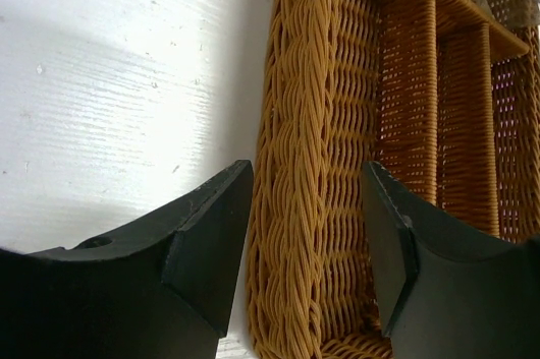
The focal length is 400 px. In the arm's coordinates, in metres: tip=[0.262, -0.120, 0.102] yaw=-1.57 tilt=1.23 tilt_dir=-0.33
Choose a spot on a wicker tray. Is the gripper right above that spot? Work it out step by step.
Wicker tray: pixel (381, 73)
Going straight down, the gripper lands at: (201, 184)
Error right in the picture ≈ 0.136 m
Error up in the picture ≈ 0.091 m
Picture right, in the arm's axes = (cos(yaw), sin(yaw)) = (cos(-1.57), sin(-1.57)) = (0.001, -1.000)
Picture up, in the arm's axes = (-sin(yaw), cos(yaw)) = (1.000, 0.001)
Move = error right × picture right + error up × picture up = 0.136 × (0.001, -1.000) + 0.091 × (1.000, 0.001) = (0.091, -0.136) m
New position = tip + move = (0.262, -0.120) + (0.091, -0.136) = (0.353, -0.256) m
Length of the move = √(0.091² + (-0.136)²) = 0.164 m
Lined up (within 0.02 m)? 0.164 ≥ 0.02, so no
